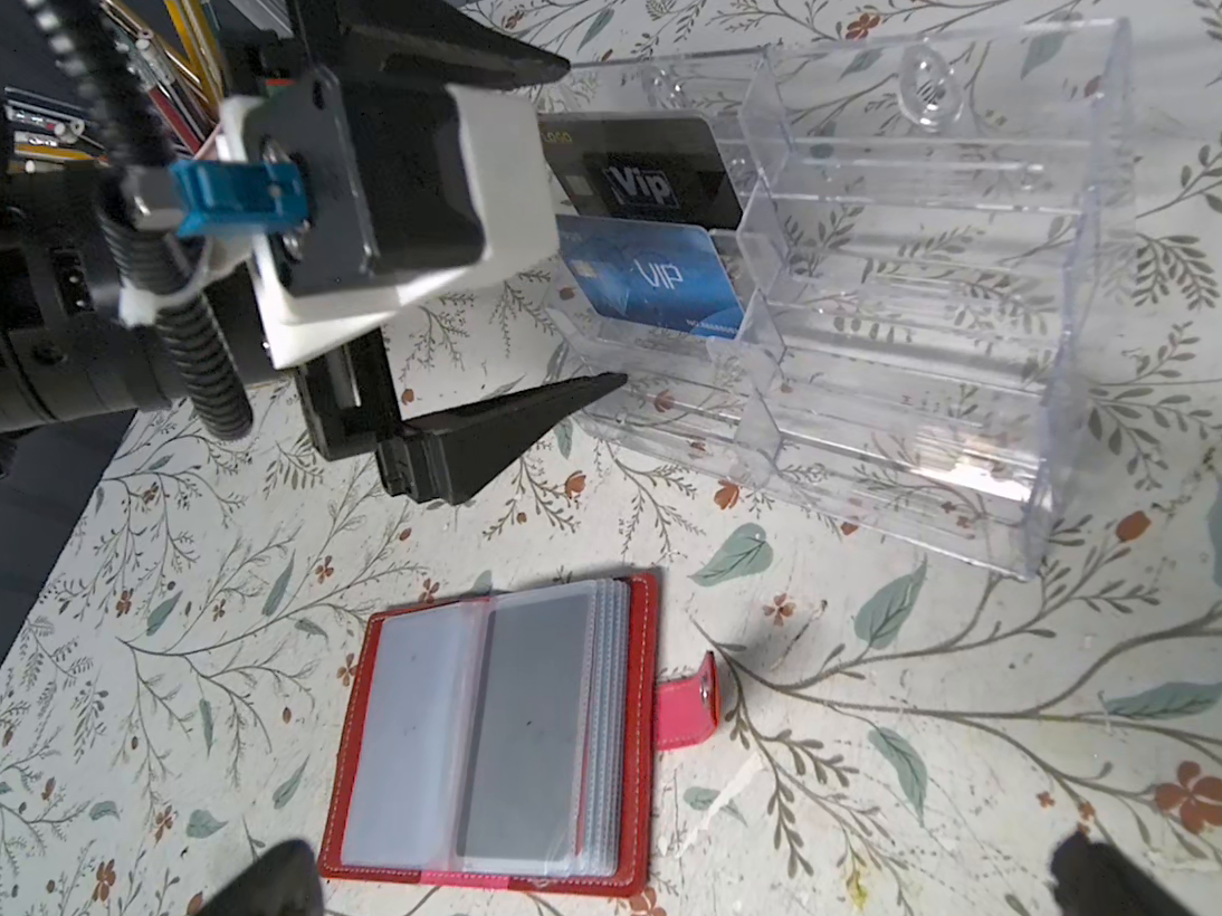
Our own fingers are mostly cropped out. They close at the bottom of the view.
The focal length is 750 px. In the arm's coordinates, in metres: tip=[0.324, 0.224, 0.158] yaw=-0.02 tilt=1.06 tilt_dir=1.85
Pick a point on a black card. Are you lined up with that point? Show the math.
Black card: at (640, 168)
Going straight down, the gripper lands at: (948, 910)
Gap right in the picture ≈ -0.050 m
Gap up in the picture ≈ 0.199 m
Picture right, in the arm's axes = (cos(yaw), sin(yaw)) = (cos(-0.02), sin(-0.02)) = (1.000, -0.020)
Picture up, in the arm's axes = (-sin(yaw), cos(yaw)) = (0.020, 1.000)
Move = gap right × picture right + gap up × picture up = -0.050 × (1.000, -0.020) + 0.199 × (0.020, 1.000) = (-0.046, 0.200) m
New position = tip + move = (0.324, 0.224) + (-0.046, 0.200) = (0.278, 0.424) m
Length of the move = √((-0.046)² + 0.200²) = 0.205 m
Lined up (within 0.02 m)? 0.205 ≥ 0.02, so no
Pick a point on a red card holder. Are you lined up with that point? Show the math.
Red card holder: at (626, 884)
Going straight down, the gripper lands at: (948, 910)
Gap right in the picture ≈ -0.103 m
Gap up in the picture ≈ 0.007 m
Picture right, in the arm's axes = (cos(yaw), sin(yaw)) = (cos(-0.02), sin(-0.02)) = (1.000, -0.020)
Picture up, in the arm's axes = (-sin(yaw), cos(yaw)) = (0.020, 1.000)
Move = gap right × picture right + gap up × picture up = -0.103 × (1.000, -0.020) + 0.007 × (0.020, 1.000) = (-0.103, 0.009) m
New position = tip + move = (0.324, 0.224) + (-0.103, 0.009) = (0.221, 0.233) m
Length of the move = √((-0.103)² + 0.009²) = 0.103 m
Lined up (within 0.02 m)? 0.103 ≥ 0.02, so no
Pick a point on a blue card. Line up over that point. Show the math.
Blue card: at (648, 269)
Going straight down, the gripper lands at: (948, 910)
Gap right in the picture ≈ -0.067 m
Gap up in the picture ≈ 0.192 m
Picture right, in the arm's axes = (cos(yaw), sin(yaw)) = (cos(-0.02), sin(-0.02)) = (1.000, -0.020)
Picture up, in the arm's axes = (-sin(yaw), cos(yaw)) = (0.020, 1.000)
Move = gap right × picture right + gap up × picture up = -0.067 × (1.000, -0.020) + 0.192 × (0.020, 1.000) = (-0.063, 0.193) m
New position = tip + move = (0.324, 0.224) + (-0.063, 0.193) = (0.261, 0.417) m
Length of the move = √((-0.063)² + 0.193²) = 0.203 m
Lined up before the move (within 0.02 m)? 0.203 ≥ 0.02, so no
